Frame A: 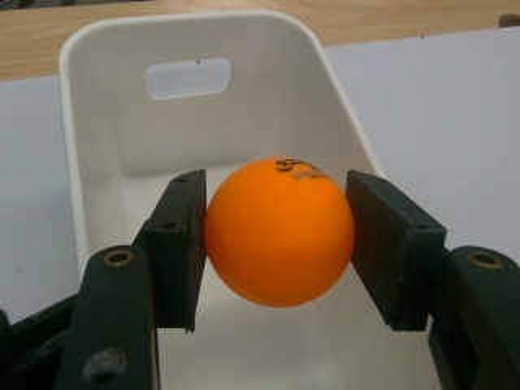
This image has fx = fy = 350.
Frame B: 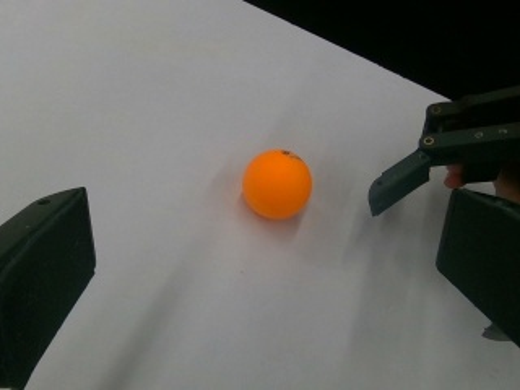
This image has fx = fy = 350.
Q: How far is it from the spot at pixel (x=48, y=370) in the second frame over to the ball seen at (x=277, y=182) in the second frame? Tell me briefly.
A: 13.6 cm or so.
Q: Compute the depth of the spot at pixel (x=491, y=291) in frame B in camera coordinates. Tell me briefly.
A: That's 8.4 cm.
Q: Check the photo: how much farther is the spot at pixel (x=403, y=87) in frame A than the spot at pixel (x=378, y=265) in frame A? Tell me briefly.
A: Around 20.2 cm deeper.
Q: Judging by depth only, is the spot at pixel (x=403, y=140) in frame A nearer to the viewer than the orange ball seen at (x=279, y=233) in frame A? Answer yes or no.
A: no
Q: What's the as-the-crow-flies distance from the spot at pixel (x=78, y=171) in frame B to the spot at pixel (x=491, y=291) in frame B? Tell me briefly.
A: My estimate is 19.2 cm.
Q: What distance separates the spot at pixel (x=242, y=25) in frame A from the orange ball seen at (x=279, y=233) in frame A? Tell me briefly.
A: It's about 10.3 cm.
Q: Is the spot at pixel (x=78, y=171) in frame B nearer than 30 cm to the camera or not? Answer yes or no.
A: yes
